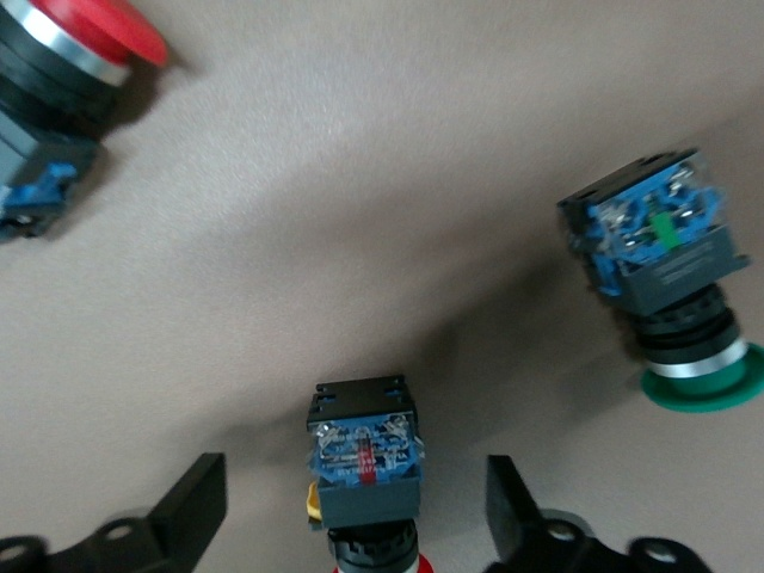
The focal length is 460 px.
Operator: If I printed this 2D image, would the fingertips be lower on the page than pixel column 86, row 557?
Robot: no
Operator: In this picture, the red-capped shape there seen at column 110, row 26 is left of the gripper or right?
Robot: left
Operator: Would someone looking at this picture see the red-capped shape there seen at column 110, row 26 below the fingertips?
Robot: no
